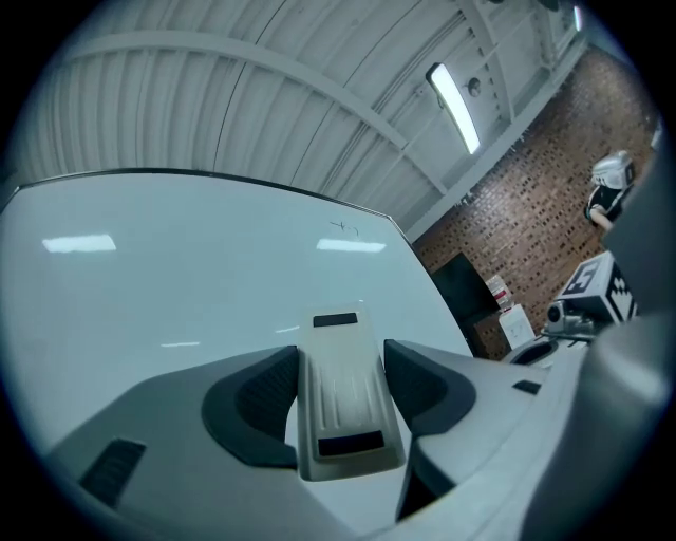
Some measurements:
Which of point (314,171) or point (205,235) is the shorter distance from the camera? -> point (205,235)
Please identify which of point (408,146) and point (196,285) is nearest the camera. -> point (196,285)
Based on this photo, what's the distance between point (468,264) and point (314,171) (centimetres)? Just the number. -> 163.3
Guess how far point (288,138) is from the lens. Report lengths in centimetres. Just the number. -> 98.4
what depth is point (377,256) at
Report lengths in centimetres. Just the number. -> 29.7
depth of point (468,264)
Report lengths in centimetres. Just the number. -> 120.8
Any idea how far point (196,285) is from point (377,256) (centimetres)? Just the number. -> 27.4
